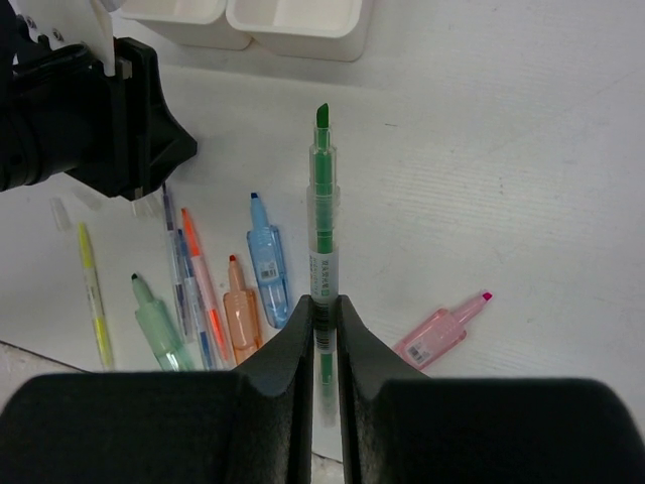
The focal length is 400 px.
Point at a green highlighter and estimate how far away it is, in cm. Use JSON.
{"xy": [153, 318], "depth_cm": 34.8}
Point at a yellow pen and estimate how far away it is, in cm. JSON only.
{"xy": [84, 239], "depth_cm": 37.4}
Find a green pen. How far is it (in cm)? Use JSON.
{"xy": [324, 192], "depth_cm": 12.2}
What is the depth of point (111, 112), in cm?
23.4
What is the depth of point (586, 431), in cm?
3.2
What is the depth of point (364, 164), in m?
0.318
